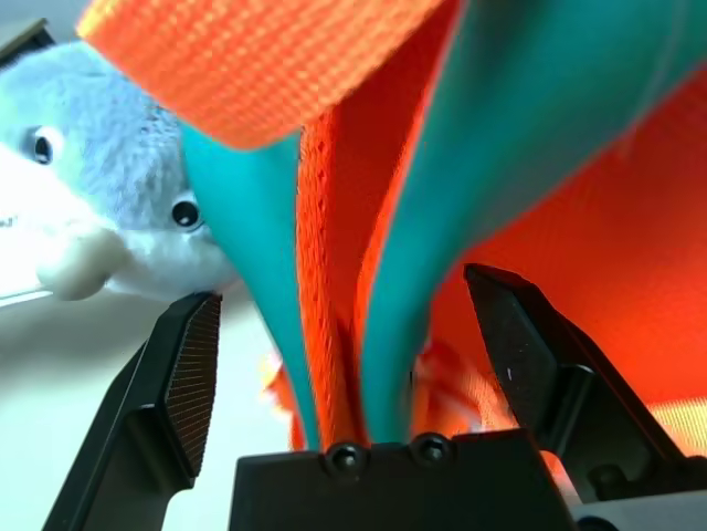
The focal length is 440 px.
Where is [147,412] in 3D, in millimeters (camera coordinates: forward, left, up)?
(80, 37, -27)

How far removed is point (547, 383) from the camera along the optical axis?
0.304ft

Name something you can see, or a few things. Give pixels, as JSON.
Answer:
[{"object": "teal-edged orange strap", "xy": [354, 254]}]

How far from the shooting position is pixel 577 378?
0.089 m

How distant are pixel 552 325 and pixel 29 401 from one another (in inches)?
14.71

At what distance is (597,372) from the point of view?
0.086m

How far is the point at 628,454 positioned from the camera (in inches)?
3.02

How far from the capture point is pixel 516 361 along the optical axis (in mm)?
107

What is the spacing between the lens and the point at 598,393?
0.085 meters

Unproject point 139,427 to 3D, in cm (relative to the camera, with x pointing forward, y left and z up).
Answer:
(8.1, 3.9, -3.0)

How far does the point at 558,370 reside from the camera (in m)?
0.089

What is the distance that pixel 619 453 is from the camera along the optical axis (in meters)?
0.079
